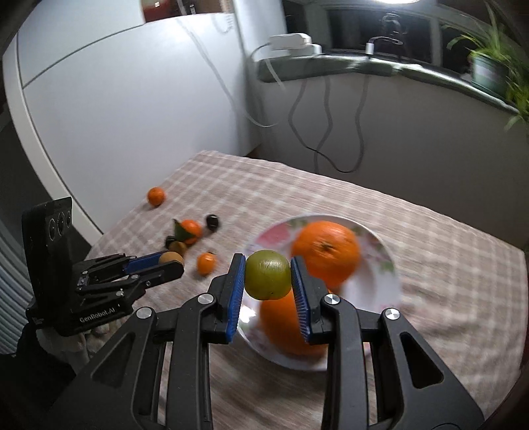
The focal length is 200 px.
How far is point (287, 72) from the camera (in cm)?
49.6
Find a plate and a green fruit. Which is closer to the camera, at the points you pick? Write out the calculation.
Plate: at (387, 274), depth ≈ 17.8 cm
Green fruit: at (268, 279), depth ≈ 11.8 cm
Comparison: 11.8 < 17.8
Closer to the camera: green fruit
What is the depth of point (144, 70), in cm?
32.3
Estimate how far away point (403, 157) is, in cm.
46.8
